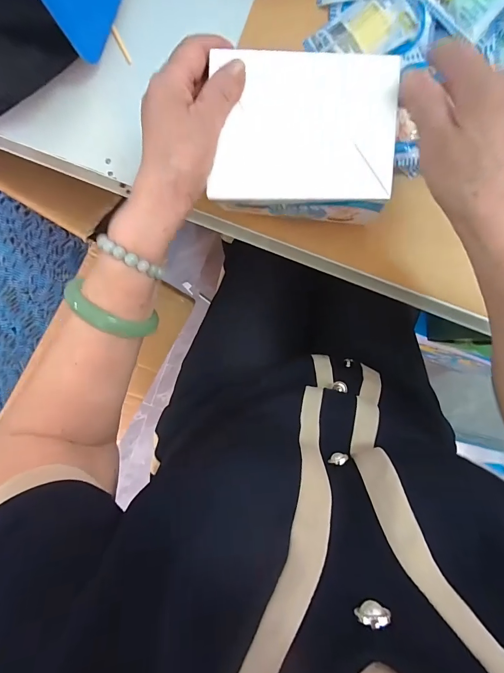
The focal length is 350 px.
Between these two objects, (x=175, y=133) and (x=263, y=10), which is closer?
(x=175, y=133)

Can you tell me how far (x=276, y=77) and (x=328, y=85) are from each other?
0.042m

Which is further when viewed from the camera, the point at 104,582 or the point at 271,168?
the point at 271,168

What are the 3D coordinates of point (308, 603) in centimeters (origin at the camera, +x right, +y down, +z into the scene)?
(2.9, 13.8, 17.9)

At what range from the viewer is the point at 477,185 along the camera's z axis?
22.4 centimetres

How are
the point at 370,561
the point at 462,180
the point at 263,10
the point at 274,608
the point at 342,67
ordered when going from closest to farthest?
the point at 274,608 → the point at 370,561 → the point at 462,180 → the point at 342,67 → the point at 263,10

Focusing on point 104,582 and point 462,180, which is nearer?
point 104,582

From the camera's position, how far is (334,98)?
0.267 metres

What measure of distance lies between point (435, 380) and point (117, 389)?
0.948 meters

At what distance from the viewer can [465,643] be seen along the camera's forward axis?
16.1cm

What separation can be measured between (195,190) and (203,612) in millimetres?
260

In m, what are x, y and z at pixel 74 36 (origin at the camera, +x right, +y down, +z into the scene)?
(-0.162, -0.273, 0.316)

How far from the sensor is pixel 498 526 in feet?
0.726

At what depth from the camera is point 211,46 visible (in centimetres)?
26.0

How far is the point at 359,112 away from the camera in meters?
0.262

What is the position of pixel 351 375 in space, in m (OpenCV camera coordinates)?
(0.120, 0.047, 0.417)

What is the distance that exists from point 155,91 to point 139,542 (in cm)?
29.7

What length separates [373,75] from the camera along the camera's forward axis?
26.0 cm

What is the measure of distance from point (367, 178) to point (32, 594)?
33.1 cm

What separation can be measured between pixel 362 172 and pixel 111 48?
0.305 meters

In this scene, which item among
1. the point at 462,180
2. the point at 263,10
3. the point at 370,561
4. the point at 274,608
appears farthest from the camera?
the point at 263,10

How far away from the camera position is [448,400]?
0.979 meters

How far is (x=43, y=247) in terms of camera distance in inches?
24.98
